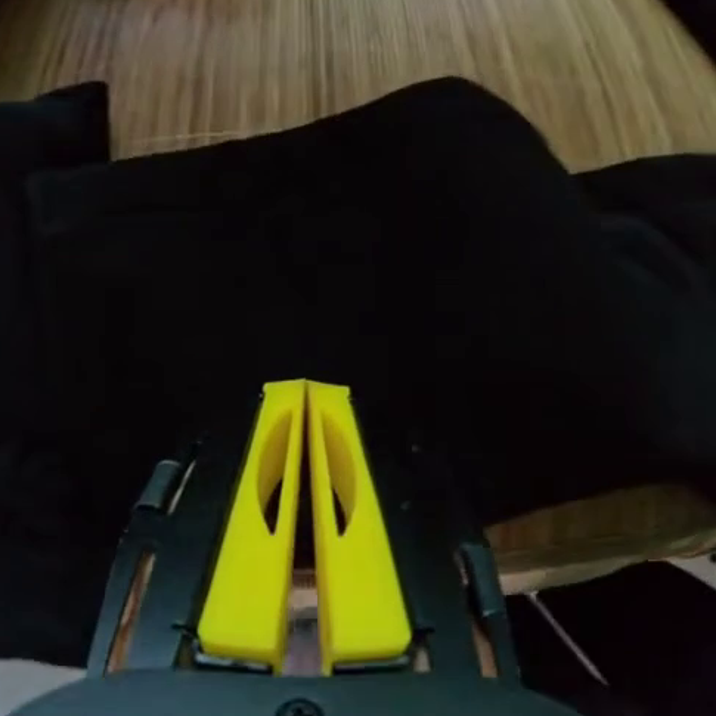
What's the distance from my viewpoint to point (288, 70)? 310 millimetres.
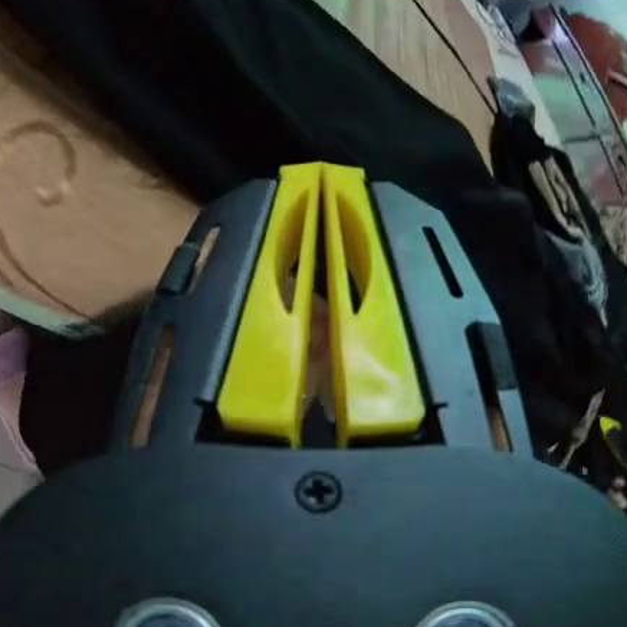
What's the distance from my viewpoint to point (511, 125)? 768 millimetres.
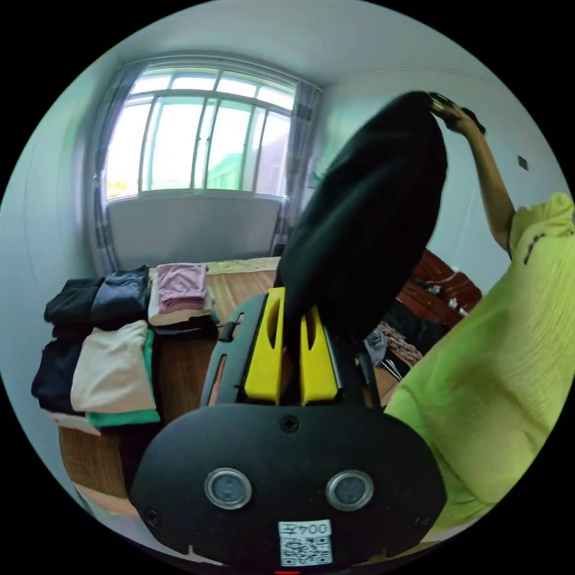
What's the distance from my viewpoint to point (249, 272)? 1477 millimetres.
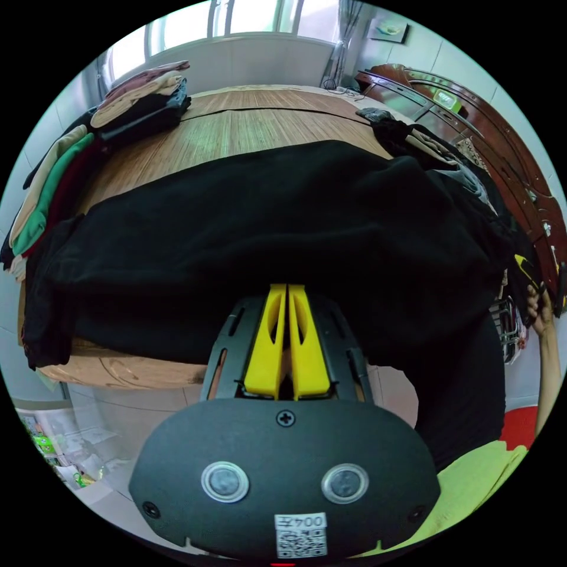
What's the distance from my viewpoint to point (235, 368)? 66 millimetres.
